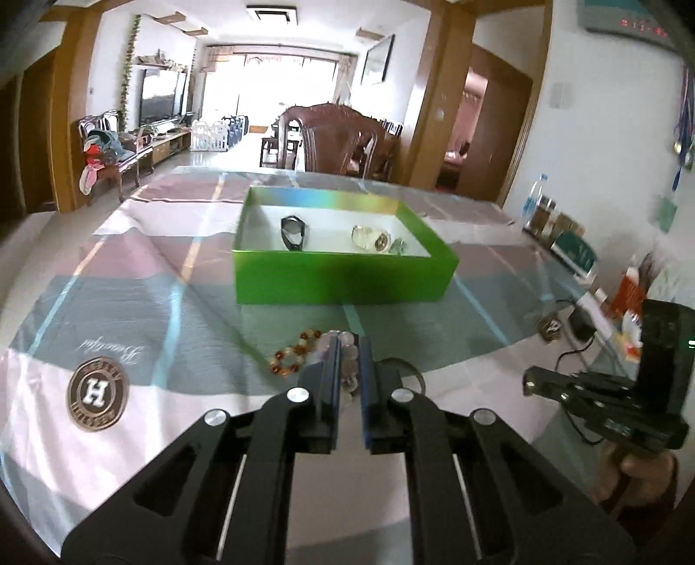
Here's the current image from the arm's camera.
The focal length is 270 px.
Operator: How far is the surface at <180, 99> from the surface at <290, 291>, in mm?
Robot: 5726 millimetres.
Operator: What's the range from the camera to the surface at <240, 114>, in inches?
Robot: 182.9 inches.
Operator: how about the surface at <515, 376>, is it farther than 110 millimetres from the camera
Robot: Yes.
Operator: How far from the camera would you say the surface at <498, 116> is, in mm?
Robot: 2481 millimetres.
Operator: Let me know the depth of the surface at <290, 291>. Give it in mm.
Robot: 290 millimetres.
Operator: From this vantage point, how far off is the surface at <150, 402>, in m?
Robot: 0.162 metres.
